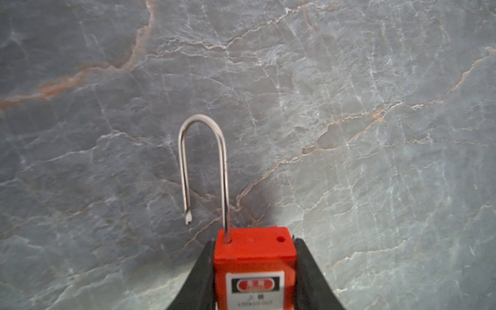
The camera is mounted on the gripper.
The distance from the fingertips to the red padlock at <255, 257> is 19 millimetres.
